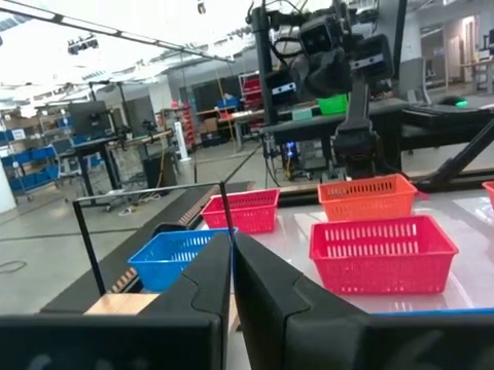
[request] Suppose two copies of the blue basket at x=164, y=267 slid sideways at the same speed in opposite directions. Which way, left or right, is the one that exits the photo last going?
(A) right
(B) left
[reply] (A) right
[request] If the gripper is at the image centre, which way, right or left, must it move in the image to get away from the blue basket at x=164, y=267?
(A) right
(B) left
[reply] (A) right
